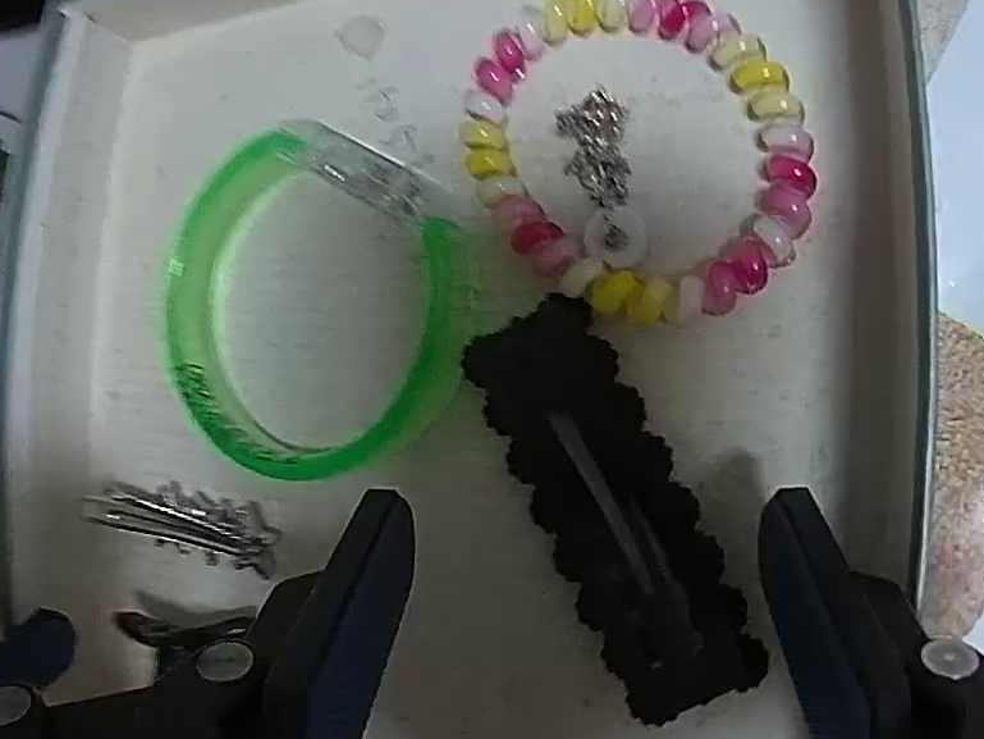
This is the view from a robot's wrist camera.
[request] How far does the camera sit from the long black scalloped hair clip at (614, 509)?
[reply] approximately 6 inches
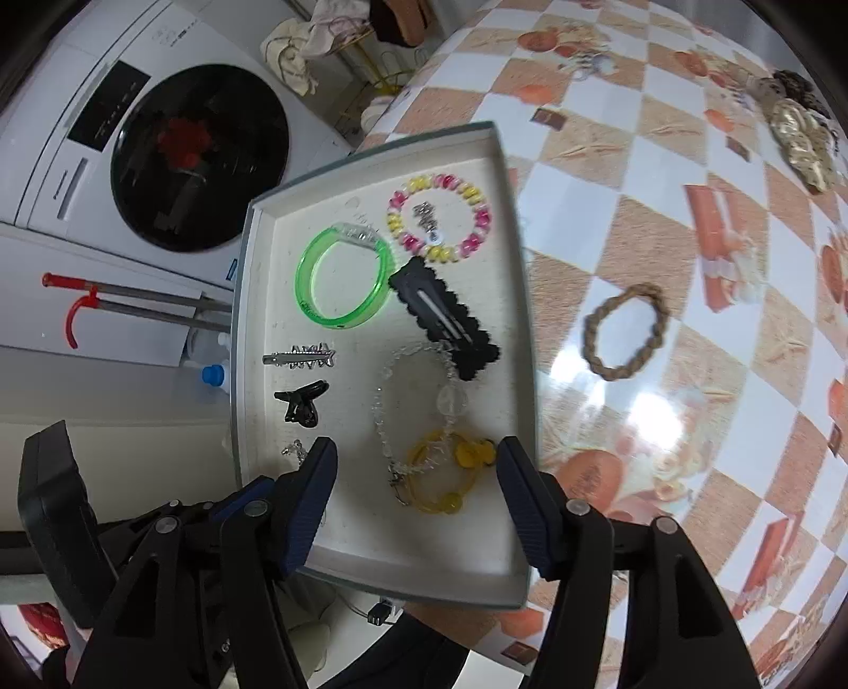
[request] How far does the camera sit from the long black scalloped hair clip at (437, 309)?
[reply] approximately 8 inches
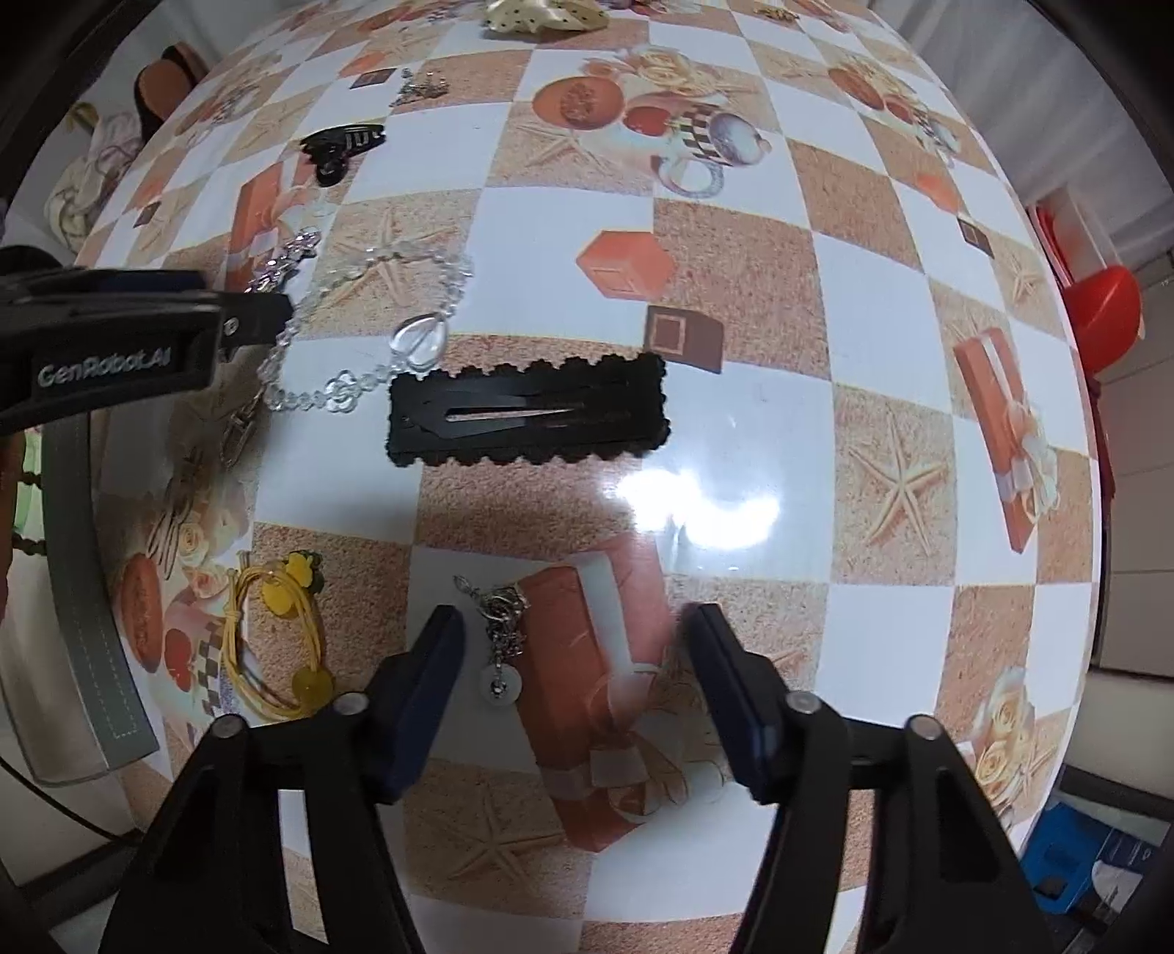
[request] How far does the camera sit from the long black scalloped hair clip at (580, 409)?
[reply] approximately 5 inches
